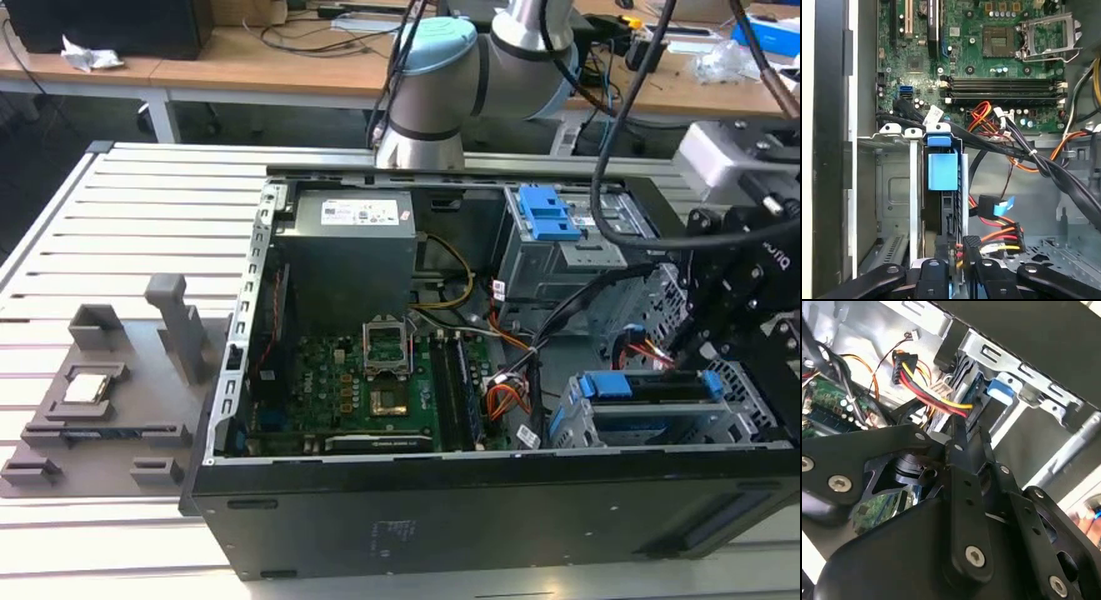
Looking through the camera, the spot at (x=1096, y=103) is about 31.1 centimetres away.
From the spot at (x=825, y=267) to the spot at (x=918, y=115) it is 15.6 centimetres.
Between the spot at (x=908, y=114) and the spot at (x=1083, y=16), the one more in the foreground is the spot at (x=908, y=114).
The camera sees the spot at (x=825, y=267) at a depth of 15.2 centimetres.
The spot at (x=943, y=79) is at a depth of 30.0 centimetres.
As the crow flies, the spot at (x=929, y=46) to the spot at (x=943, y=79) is 4.3 centimetres.
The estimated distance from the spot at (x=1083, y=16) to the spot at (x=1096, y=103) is 10.5 centimetres.
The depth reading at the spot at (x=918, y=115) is 25.2 centimetres.
